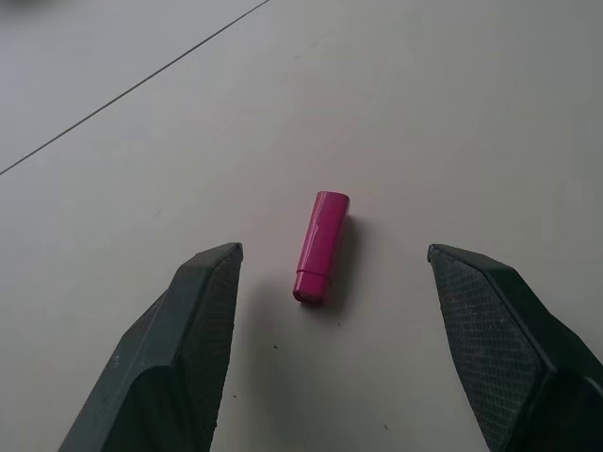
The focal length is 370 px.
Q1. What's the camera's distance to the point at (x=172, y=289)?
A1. From where the picture was taken, the point at (x=172, y=289) is about 0.070 meters away.

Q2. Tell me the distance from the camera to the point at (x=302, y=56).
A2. Judging by eye, the point at (x=302, y=56) is 0.169 meters from the camera.

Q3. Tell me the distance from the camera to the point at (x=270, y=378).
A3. The point at (x=270, y=378) is at a depth of 0.097 meters.

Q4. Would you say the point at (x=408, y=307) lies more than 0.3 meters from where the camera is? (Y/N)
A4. N.

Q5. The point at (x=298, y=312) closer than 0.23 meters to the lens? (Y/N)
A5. Y.

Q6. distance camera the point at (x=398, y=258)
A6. The camera's distance to the point at (x=398, y=258) comes out to 0.112 meters.

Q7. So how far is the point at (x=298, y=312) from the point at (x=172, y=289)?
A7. The straight-line distance between the point at (x=298, y=312) and the point at (x=172, y=289) is 0.045 meters.

